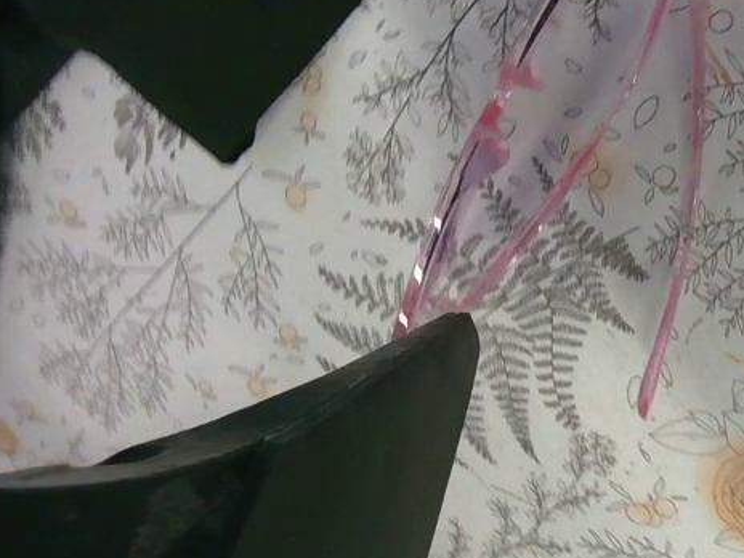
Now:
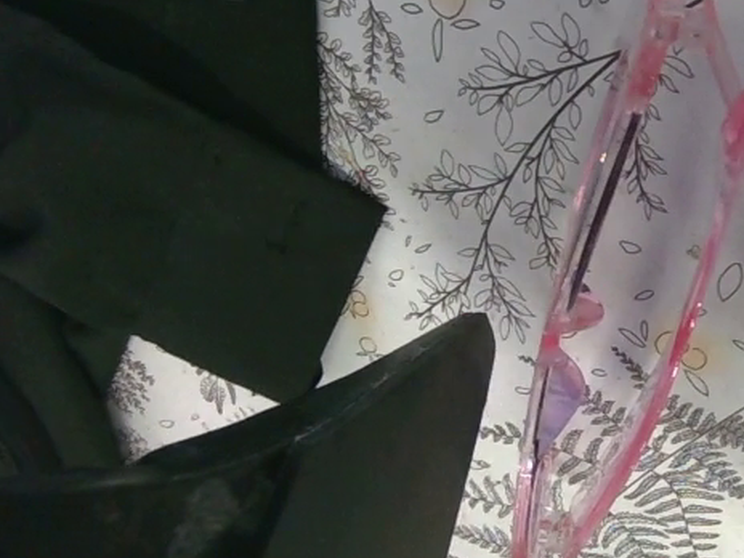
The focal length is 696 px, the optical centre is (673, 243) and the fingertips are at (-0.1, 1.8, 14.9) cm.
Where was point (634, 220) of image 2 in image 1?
[582, 42]
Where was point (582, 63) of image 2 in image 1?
out of view
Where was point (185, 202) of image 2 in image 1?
out of view
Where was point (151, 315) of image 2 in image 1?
[113, 32]
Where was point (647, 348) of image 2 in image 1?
[562, 163]
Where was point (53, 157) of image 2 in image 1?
out of view
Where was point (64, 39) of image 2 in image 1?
out of view
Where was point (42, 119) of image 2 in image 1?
out of view
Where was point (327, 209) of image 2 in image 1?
out of view
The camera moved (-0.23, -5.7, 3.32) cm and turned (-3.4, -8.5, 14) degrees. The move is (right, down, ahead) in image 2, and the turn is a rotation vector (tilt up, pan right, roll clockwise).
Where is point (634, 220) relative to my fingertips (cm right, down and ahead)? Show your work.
Same point in image 1: (582, 42)
Lens distortion: small
With the camera's turn undone = (582, 42) rotated by (3.4, 8.5, -14) degrees = (633, 16)
Parallax in y = 16 - 220 = -204 px
Pixels from centre = 16 - 243 = -227 px
Depth = (focal length * move down - pixels from centre * move ahead) / parallax = (696 * (-5.7) - (-227) * 3.32) / (-204) = (-3967.2 - (-753.64)) / (-204) = -3213.56 / (-204) = 15.8 cm
Right of the camera = (x - centre x) * depth / focal length = (634 - 673) * 15.8 / 696 = -0.9 cm
Down from the camera = (y - centre y) * depth / focal length = (220 - 243) * 15.8 / 696 = -0.5 cm
Offset = (right, down, depth) - fingertips = (-0.9, -0.5, 15.8) - (-0.1, 1.8, 14.9) = (-0.8, -2.3, 0.9) cm
If I closed now, would that point be between the fingertips? no
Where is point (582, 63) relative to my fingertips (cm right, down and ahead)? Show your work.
Same point in image 1: out of view, so can't triangulate
Depth by eye: about 14.3 cm
Right of the camera = (x - centre x) * depth / focal length = (582 - 673) * 14.3 / 696 = -1.9 cm
Down from the camera = (y - centre y) * depth / focal length = (63 - 243) * 14.3 / 696 = -3.7 cm
Offset = (right, down, depth) - fingertips = (-1.9, -3.7, 14.3) - (-0.1, 1.8, 14.9) = (-1.8, -5.5, -0.6) cm
If I closed now, would that point be between the fingertips? no
